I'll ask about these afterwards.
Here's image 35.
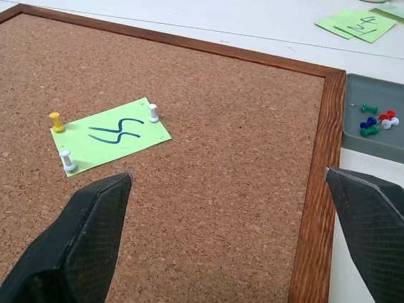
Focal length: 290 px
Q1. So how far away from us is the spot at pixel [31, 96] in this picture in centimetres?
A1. 23.5

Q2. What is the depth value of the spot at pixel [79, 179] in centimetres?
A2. 18.1

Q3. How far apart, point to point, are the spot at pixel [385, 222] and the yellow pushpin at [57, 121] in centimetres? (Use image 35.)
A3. 20.4

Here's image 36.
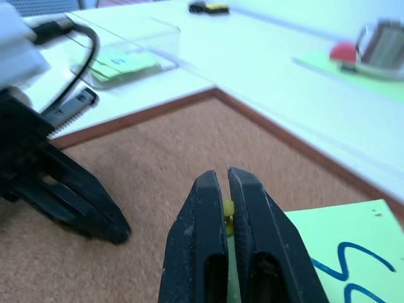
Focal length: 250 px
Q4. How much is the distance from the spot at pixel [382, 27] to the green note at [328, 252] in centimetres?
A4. 46.2

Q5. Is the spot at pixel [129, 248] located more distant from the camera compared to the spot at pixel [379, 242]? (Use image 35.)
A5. Yes.

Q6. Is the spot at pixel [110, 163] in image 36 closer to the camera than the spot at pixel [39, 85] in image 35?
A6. Yes.

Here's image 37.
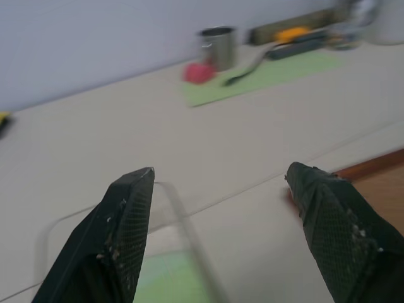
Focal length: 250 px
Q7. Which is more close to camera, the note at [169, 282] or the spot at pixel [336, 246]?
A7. spot at pixel [336, 246]

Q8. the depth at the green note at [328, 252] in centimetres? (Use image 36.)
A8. 16.1

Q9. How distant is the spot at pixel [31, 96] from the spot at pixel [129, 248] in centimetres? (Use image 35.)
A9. 16.5

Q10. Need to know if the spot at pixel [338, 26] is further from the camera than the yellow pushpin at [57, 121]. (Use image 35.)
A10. Yes.

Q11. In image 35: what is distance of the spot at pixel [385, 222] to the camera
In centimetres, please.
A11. 7.0

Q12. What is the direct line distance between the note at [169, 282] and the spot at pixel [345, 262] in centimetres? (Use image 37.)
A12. 15.8

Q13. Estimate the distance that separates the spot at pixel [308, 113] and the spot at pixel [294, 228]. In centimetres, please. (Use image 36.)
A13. 27.7

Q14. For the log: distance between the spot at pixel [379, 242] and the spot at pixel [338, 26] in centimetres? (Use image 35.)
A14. 37.4

